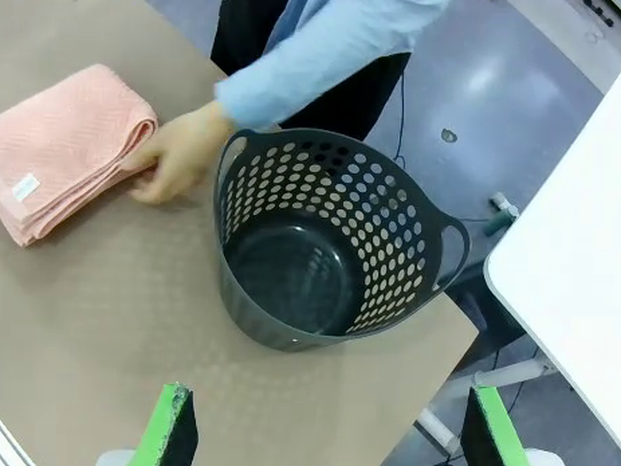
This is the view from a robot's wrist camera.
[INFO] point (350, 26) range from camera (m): 0.548
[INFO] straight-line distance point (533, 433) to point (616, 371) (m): 1.002
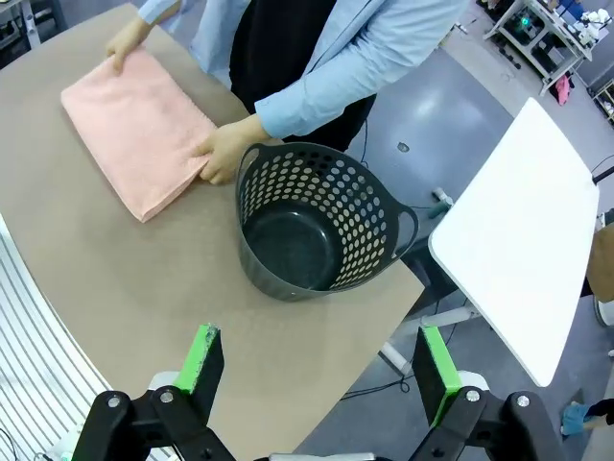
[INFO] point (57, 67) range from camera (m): 0.666
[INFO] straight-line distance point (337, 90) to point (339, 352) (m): 0.474
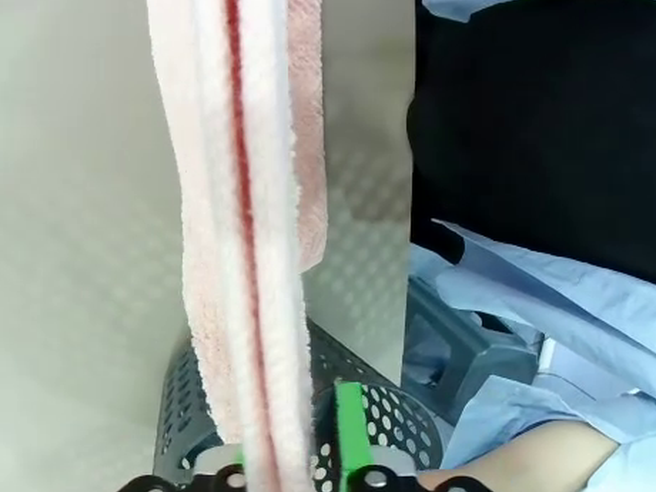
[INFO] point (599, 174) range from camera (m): 0.357
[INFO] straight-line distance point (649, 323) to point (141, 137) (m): 0.445
